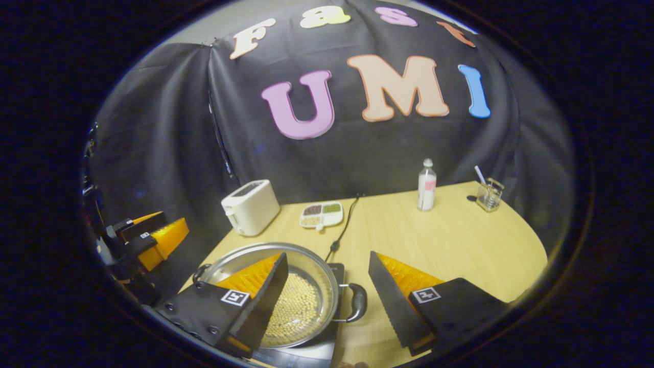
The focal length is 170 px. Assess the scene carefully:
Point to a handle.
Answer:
[358,302]

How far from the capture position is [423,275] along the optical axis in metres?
0.087

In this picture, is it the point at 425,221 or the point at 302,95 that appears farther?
the point at 302,95

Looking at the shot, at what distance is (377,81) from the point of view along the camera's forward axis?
473 mm

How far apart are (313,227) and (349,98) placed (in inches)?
21.83

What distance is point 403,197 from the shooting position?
0.635m

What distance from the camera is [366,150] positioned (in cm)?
62.7

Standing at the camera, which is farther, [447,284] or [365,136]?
[365,136]

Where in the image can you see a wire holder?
(489, 194)

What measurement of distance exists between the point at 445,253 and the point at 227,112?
3.432ft

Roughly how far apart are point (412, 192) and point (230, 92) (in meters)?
1.001

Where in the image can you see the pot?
(306, 253)

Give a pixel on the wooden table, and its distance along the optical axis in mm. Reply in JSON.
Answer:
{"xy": [460, 245], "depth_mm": 318}

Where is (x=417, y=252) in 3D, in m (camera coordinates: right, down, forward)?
(0.239, 0.191, 0.358)

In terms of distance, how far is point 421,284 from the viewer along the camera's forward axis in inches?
2.98

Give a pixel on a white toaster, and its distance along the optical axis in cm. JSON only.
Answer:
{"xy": [250, 207], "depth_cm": 51.4}

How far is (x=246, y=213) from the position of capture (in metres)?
0.500

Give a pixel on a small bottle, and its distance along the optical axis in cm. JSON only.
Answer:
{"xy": [426, 185], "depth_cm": 47.1}

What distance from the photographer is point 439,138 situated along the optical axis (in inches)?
21.06

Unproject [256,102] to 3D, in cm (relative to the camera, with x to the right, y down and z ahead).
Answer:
(-30.5, -42.2, 58.2)

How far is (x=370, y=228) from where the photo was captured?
50.2 centimetres

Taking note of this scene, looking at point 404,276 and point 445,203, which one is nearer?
point 404,276

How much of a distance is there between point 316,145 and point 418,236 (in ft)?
1.740
